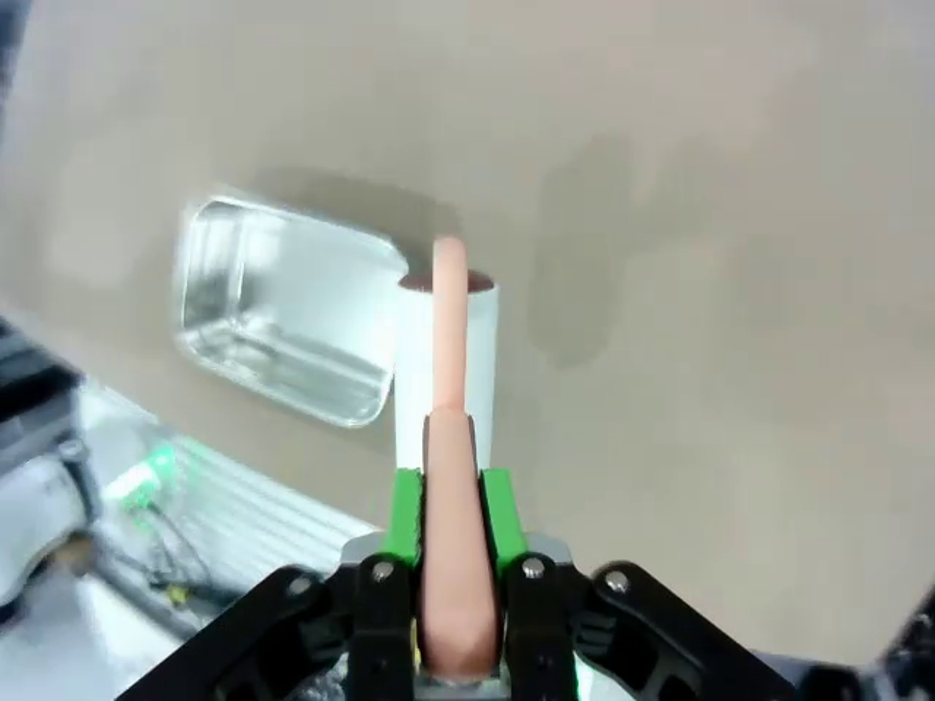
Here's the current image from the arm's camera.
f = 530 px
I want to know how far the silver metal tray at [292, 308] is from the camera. 40.2 cm
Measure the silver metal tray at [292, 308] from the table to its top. 5.5 cm
